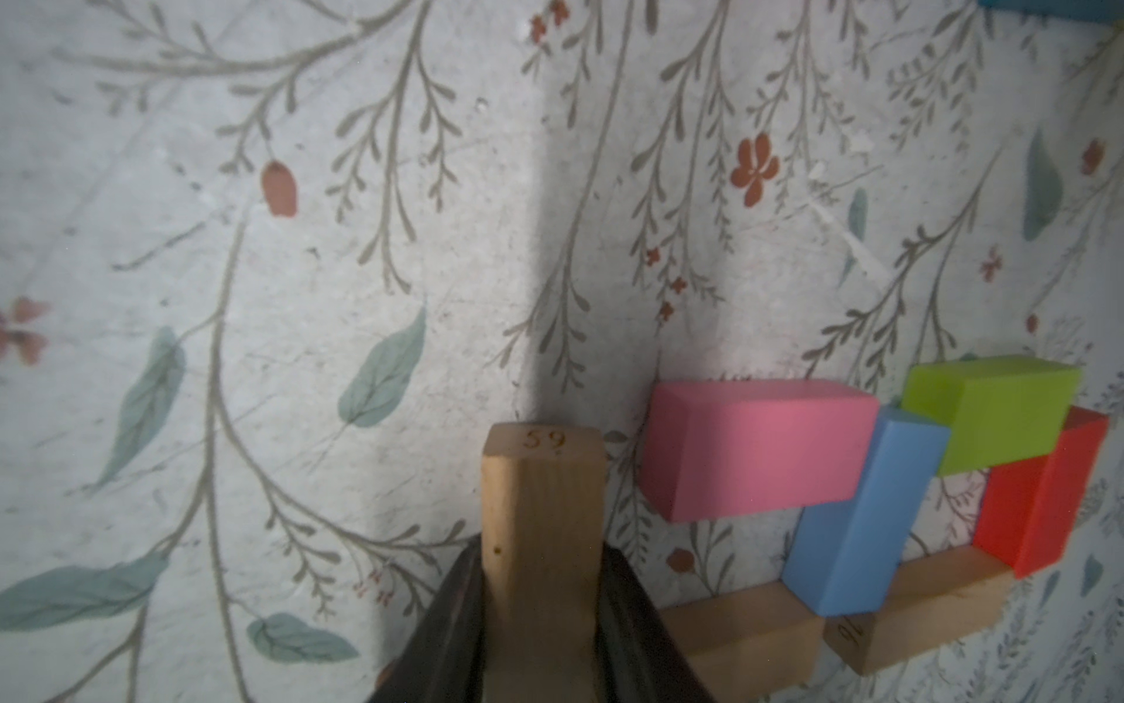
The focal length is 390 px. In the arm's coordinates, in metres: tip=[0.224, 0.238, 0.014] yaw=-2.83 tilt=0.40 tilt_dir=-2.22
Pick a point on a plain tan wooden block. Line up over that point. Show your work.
Plain tan wooden block: at (946, 596)
Spot straight below the gripper: (548, 569)
Error right in the image ≈ 0.147 m
Error up in the image ≈ -0.043 m
Image right, in the arm's axes = (cos(yaw), sin(yaw)) = (cos(-2.83), sin(-2.83)) = (-0.952, -0.307)
Image up, in the arm's axes = (-sin(yaw), cos(yaw)) = (0.307, -0.952)
Move = error right × image right + error up × image up = 0.147 × (-0.952, -0.307) + (-0.043) × (0.307, -0.952) = (-0.153, -0.004) m
Target = tip + move = (0.224, 0.238) + (-0.153, -0.004) = (0.071, 0.234) m
Distance to move = √((-0.153)² + (-0.004)²) = 0.153 m
Already lined up (within 0.02 m)? 0.153 ≥ 0.02, so no
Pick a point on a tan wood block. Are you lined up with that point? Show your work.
Tan wood block: at (517, 514)
Spot straight below the gripper: (548, 569)
Error right in the image ≈ -0.010 m
Error up in the image ≈ 0.022 m
Image right, in the arm's axes = (cos(yaw), sin(yaw)) = (cos(-2.83), sin(-2.83)) = (-0.952, -0.307)
Image up, in the arm's axes = (-sin(yaw), cos(yaw)) = (0.307, -0.952)
Move = error right × image right + error up × image up = -0.010 × (-0.952, -0.307) + 0.022 × (0.307, -0.952) = (0.016, -0.018) m
Target = tip + move = (0.224, 0.238) + (0.016, -0.018) = (0.240, 0.220) m
Distance to move = √(0.016² + (-0.018)²) = 0.024 m
Lined up (within 0.02 m)? 0.024 ≥ 0.02, so no
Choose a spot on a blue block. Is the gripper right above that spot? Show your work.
Blue block: at (852, 535)
Spot straight below the gripper: (548, 569)
Error right in the image ≈ 0.091 m
Error up in the image ≈ -0.006 m, ignoring height (the point only appears above the landing spot because of the viewpoint)
Image right, in the arm's axes = (cos(yaw), sin(yaw)) = (cos(-2.83), sin(-2.83)) = (-0.952, -0.307)
Image up, in the arm's axes = (-sin(yaw), cos(yaw)) = (0.307, -0.952)
Move = error right × image right + error up × image up = 0.091 × (-0.952, -0.307) + (-0.006) × (0.307, -0.952) = (-0.088, -0.022) m
Target = tip + move = (0.224, 0.238) + (-0.088, -0.022) = (0.136, 0.216) m
Distance to move = √((-0.088)² + (-0.022)²) = 0.091 m
Lined up (within 0.02 m)? 0.091 ≥ 0.02, so no
